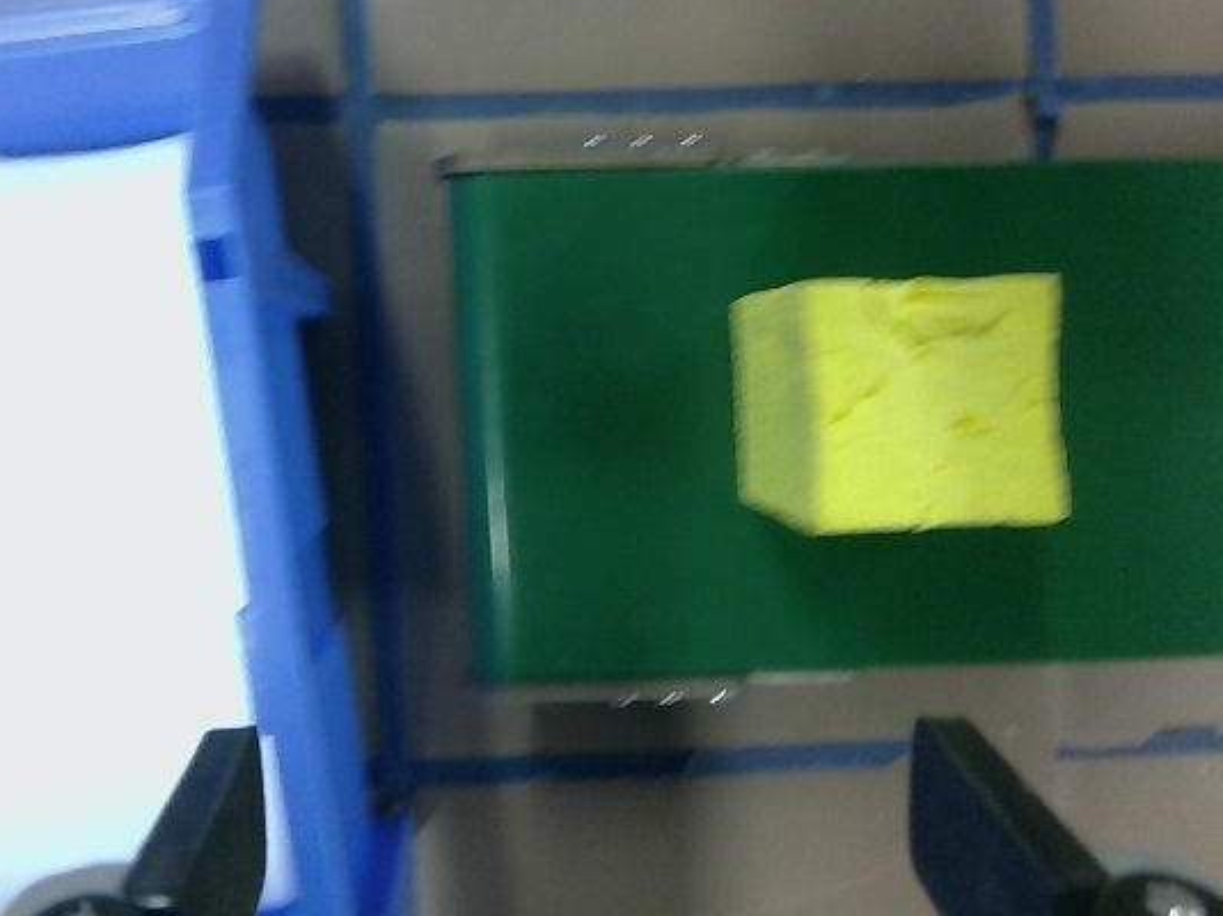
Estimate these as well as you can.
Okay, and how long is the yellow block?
3.3 inches
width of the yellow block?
2.3 inches
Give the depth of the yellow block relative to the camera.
9.9 inches
